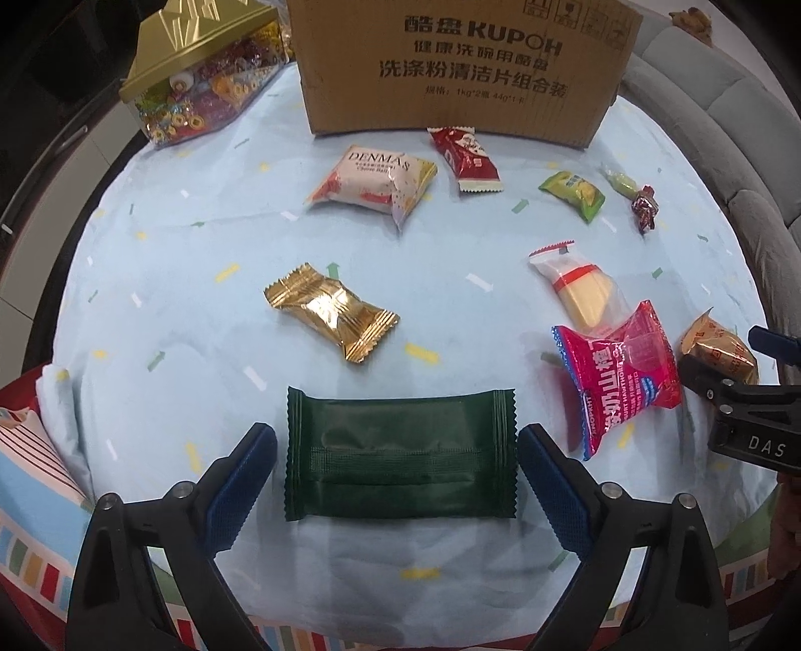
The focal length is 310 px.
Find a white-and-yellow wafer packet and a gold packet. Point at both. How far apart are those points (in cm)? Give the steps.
White-and-yellow wafer packet: pixel (580, 288), depth: about 13.5 cm
Gold packet: pixel (332, 311), depth: about 13.1 cm
Difference in the image plane: about 12.2 cm
Depth difference = 13.5 - 13.1 = 0.4 cm
Total distance = sqrt(difference in the image plane^2 + depth difference^2) = sqrt(12.2^2 + 0.4^2) = 12.2 cm
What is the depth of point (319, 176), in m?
0.173
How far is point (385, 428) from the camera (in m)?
0.117
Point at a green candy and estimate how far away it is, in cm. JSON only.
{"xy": [573, 196], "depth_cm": 15.9}
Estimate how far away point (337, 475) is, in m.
0.109
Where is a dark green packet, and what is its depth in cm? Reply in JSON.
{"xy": [400, 453], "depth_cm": 11.3}
